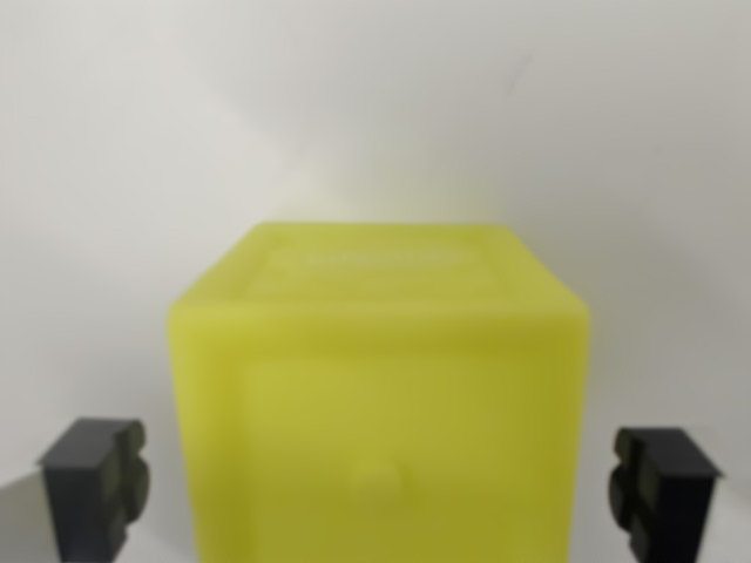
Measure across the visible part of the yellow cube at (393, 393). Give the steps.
Physical span ≈ 5.5 cm
Endpoints: (176, 393), (582, 393)
Span in the image = 582 − 176 = 406 px
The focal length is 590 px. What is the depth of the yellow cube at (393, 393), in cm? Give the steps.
Distance from the camera = focal length × physical span ÷ span in the image = 590 × 5.5 ÷ 406 = 8.0 cm
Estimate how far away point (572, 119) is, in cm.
12.2
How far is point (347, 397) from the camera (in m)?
0.082
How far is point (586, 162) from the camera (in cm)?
12.5
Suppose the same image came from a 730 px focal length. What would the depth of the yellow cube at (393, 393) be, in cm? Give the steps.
Distance from the camera = focal length × physical span ÷ span in the image = 730 × 5.5 ÷ 406 = 9.9 cm
